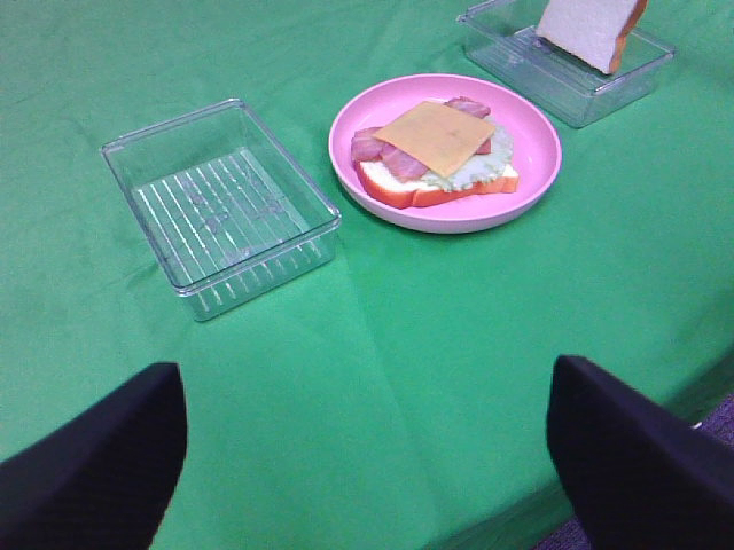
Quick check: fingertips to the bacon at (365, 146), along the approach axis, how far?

It's 42.1 cm.

